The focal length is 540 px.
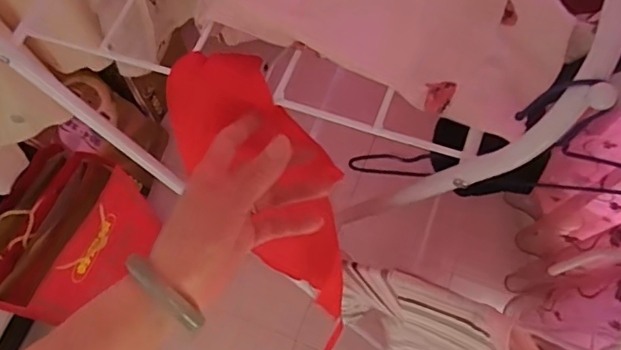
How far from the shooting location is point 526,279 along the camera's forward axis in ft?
3.995

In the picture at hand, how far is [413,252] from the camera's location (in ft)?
4.358

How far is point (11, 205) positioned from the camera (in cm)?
98.2

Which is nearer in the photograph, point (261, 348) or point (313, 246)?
point (313, 246)

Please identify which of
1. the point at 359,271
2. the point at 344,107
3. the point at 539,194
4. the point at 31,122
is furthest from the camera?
the point at 539,194

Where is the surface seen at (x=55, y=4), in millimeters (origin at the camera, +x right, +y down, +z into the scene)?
(-327, -219, 680)

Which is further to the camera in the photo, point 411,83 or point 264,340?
point 264,340

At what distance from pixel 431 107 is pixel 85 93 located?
3.286 ft

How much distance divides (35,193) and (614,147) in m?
1.069

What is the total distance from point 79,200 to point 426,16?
0.789m

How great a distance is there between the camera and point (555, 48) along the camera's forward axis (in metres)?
0.413

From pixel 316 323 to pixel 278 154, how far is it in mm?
964

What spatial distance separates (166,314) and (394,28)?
0.934ft

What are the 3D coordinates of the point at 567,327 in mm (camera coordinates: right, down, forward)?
(449, 266, 974)

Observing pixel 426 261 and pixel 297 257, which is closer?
pixel 297 257

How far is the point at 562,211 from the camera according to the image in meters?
1.146

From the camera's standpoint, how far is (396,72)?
43.4cm

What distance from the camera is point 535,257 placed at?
1.228m

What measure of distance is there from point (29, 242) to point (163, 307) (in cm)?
76.8

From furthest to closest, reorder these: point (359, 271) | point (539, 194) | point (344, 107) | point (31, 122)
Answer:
point (539, 194) > point (31, 122) > point (359, 271) > point (344, 107)

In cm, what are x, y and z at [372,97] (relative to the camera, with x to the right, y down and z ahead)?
(4.8, -6.0, 42.9)

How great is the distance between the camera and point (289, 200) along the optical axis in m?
0.424

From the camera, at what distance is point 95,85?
4.025 ft
